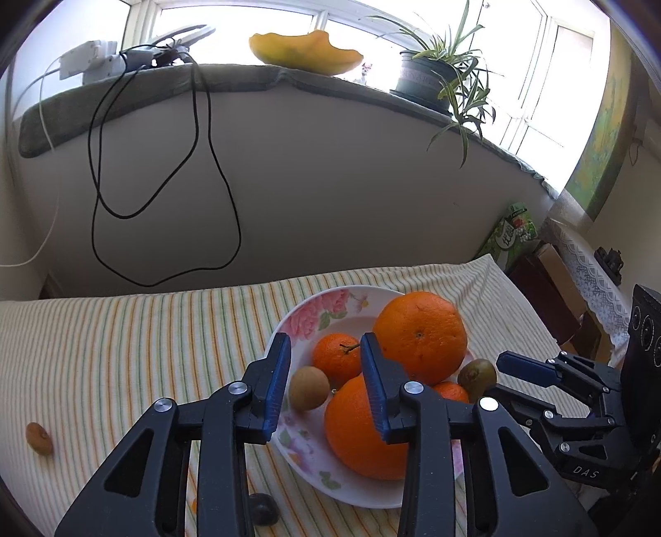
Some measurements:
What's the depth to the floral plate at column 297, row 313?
0.185m
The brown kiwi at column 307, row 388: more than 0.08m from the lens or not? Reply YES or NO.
YES
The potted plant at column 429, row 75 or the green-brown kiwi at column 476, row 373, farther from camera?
the potted plant
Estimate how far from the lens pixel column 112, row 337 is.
0.150m
